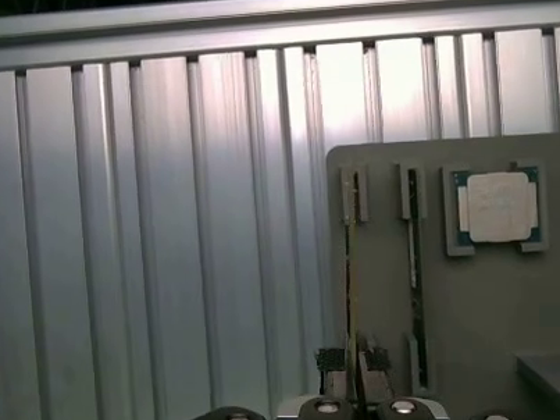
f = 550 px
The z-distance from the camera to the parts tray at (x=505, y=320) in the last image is 346 mm.
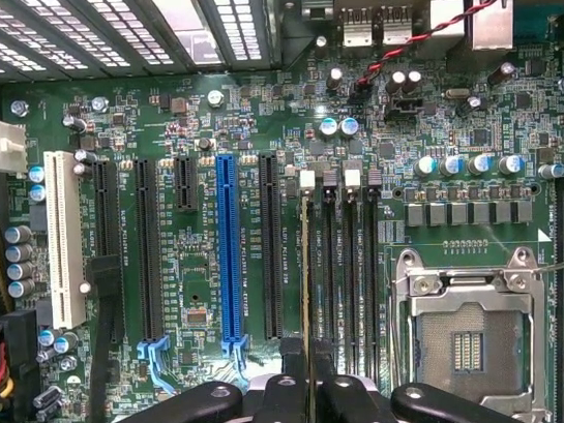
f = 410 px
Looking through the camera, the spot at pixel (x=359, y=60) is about 204 mm away.
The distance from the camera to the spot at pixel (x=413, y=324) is 200 mm.
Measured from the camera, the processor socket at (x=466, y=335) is 200 mm away.
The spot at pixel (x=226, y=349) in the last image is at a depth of 197 mm.
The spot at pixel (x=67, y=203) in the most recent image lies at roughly 198 mm from the camera.
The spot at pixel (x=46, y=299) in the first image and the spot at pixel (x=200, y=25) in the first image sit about 213 mm from each other.
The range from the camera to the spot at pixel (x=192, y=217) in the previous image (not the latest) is 371 mm.
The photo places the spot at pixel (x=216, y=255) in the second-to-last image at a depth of 370 mm.
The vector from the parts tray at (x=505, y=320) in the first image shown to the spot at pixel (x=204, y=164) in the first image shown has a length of 222 mm.
